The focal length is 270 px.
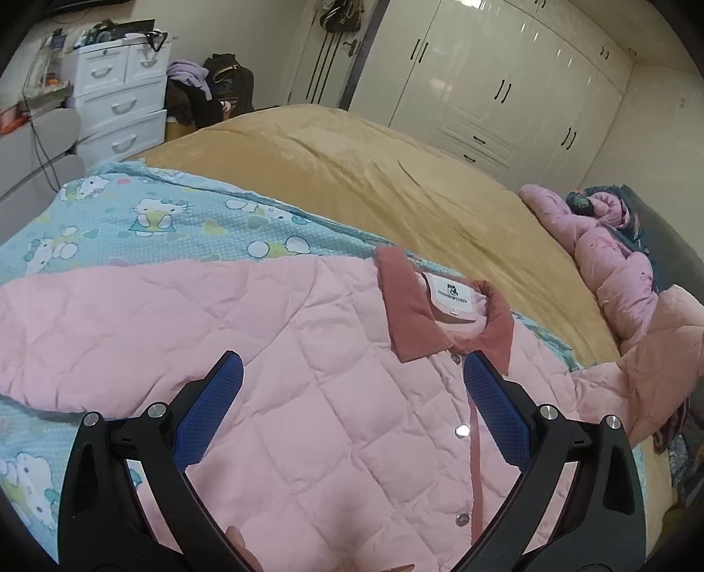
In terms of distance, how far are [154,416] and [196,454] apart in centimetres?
1.8

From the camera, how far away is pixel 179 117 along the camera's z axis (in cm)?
102.6

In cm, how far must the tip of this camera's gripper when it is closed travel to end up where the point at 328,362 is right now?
13.3

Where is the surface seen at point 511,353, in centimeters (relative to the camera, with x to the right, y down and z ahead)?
(23.4, 10.7, 33.8)

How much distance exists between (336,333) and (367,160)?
67.1cm

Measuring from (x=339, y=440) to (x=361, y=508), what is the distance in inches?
2.58

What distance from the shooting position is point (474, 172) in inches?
51.23

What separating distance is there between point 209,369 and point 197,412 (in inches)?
5.41

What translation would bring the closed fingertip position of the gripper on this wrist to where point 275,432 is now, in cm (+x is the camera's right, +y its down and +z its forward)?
(-6.1, 8.8, 5.8)

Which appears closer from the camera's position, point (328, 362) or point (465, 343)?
point (328, 362)

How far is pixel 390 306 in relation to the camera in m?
0.315

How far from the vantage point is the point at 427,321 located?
319 mm

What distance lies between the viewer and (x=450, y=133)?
2.066m

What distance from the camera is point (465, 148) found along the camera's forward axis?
6.935 feet

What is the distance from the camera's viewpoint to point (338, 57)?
2.057 m

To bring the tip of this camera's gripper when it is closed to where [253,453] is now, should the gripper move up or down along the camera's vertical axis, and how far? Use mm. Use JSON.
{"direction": "down", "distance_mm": 98}

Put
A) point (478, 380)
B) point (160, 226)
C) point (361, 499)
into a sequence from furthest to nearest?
point (160, 226) → point (361, 499) → point (478, 380)

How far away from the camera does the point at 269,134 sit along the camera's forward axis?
2.287 ft

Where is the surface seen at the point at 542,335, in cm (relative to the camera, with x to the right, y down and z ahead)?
(37.9, 10.8, 43.3)

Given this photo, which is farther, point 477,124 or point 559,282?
point 477,124

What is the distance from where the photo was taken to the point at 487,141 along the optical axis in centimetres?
200.8

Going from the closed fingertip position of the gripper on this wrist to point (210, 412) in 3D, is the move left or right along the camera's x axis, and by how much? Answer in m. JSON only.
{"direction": "left", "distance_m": 0.049}

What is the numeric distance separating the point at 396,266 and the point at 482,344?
0.160 m

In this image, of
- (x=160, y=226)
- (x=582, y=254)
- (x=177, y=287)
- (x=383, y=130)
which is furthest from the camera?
(x=383, y=130)

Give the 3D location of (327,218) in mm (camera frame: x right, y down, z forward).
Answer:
(-41, -103, 444)

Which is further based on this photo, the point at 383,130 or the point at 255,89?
the point at 255,89

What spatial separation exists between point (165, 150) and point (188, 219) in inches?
13.46
